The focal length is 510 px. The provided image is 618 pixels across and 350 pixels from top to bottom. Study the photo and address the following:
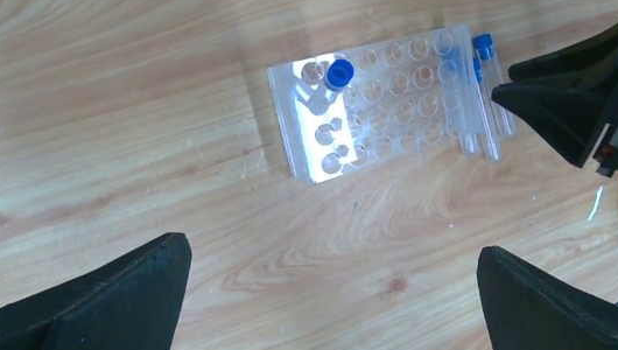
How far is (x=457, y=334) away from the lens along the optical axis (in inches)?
16.31

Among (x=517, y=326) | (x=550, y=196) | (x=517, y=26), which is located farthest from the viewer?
(x=550, y=196)

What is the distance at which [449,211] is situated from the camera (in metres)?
0.39

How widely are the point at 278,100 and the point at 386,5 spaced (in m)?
0.10

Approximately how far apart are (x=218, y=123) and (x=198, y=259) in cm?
9.1

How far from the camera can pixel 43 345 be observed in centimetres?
7.9

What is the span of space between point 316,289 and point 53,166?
0.19 meters

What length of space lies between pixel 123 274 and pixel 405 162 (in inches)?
11.31

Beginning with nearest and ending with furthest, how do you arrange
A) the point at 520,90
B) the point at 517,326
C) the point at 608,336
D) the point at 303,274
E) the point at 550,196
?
the point at 608,336 < the point at 517,326 < the point at 520,90 < the point at 303,274 < the point at 550,196

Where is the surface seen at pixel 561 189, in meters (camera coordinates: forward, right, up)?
(0.427, 0.220, -0.013)

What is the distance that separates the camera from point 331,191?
35.8 cm

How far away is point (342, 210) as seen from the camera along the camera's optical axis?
363mm

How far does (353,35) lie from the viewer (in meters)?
0.34

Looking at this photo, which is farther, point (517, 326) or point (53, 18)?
point (53, 18)

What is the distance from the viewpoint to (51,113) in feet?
0.96

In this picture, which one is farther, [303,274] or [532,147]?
[532,147]

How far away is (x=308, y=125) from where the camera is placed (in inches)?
12.66

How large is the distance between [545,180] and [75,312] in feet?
1.35

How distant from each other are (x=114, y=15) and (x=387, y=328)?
290 millimetres

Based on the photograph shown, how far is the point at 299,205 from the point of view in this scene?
0.35m

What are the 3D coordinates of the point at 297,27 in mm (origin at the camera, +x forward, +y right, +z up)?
(332, -7, 96)

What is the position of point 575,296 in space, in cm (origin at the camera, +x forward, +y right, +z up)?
(9.7, 5.3, -2.4)

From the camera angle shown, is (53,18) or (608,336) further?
(53,18)
